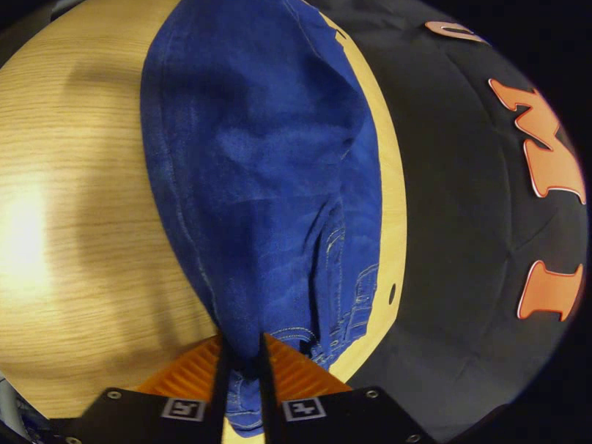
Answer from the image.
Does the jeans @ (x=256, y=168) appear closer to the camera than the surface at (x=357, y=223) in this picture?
yep

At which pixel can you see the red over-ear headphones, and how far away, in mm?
I can't find the red over-ear headphones in this picture.

